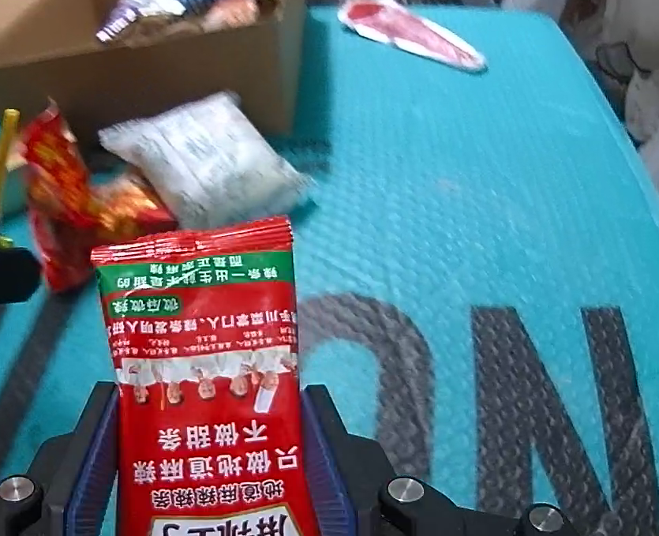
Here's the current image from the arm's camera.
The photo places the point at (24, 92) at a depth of 0.281 m.
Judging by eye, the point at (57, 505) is 0.065 m from the camera.
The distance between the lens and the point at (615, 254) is 0.244 m.
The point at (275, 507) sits 0.103 m from the camera.
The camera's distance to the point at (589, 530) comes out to 0.153 m.
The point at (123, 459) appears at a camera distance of 0.100 m.
